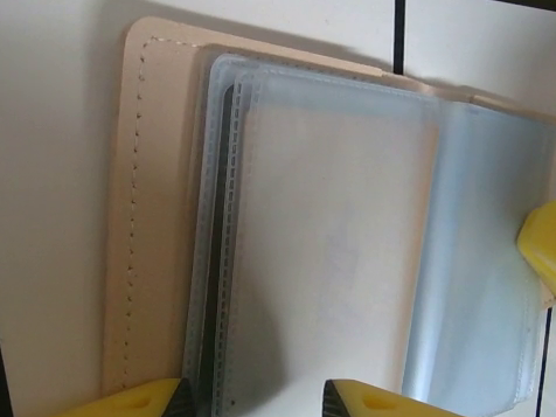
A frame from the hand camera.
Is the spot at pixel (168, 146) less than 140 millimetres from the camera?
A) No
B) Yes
B
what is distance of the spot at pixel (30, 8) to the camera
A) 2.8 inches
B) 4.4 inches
A
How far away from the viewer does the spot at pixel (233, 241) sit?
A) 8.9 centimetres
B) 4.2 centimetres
A
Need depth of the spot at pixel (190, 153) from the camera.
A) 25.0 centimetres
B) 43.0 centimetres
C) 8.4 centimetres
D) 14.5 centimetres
C
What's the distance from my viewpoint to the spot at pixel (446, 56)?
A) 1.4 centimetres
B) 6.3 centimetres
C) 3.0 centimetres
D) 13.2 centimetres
D
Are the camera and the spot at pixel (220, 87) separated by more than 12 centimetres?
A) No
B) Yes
A
